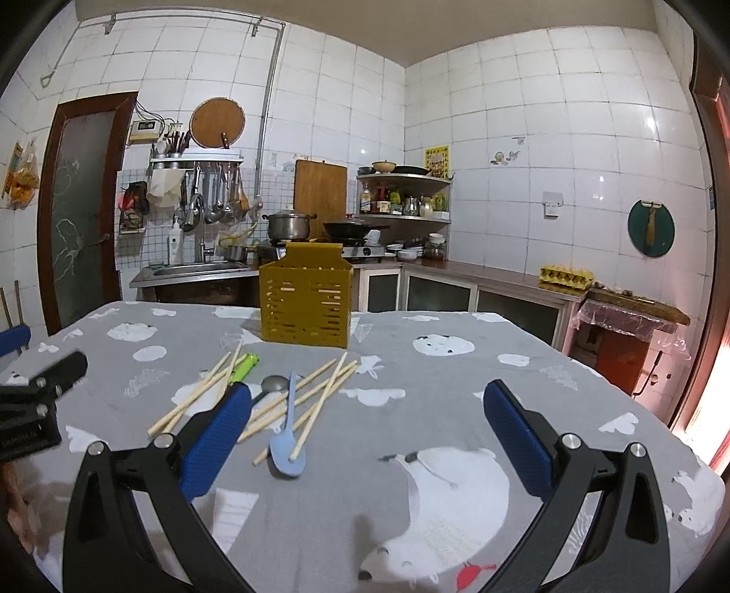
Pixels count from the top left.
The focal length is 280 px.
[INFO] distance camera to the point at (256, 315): 22 in
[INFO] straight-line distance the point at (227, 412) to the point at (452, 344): 18 in
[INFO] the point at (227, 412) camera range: 3 in
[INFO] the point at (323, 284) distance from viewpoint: 17 in
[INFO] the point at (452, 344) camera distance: 19 in
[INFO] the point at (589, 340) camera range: 50 in
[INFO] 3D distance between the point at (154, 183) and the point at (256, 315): 48 in
